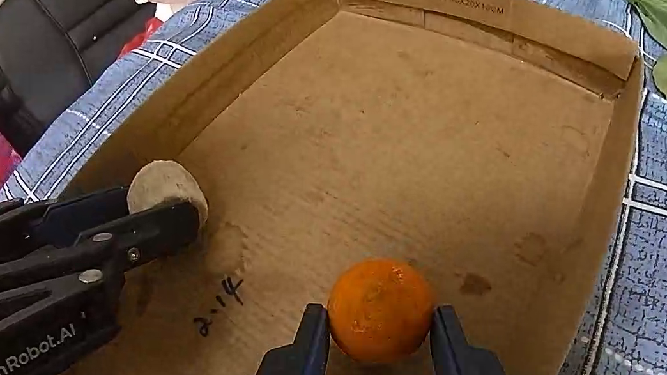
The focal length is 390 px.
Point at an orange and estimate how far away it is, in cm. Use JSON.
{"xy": [380, 301], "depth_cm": 11.1}
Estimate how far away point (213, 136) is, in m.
0.200
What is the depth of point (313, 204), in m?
0.167
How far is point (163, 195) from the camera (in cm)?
14.3
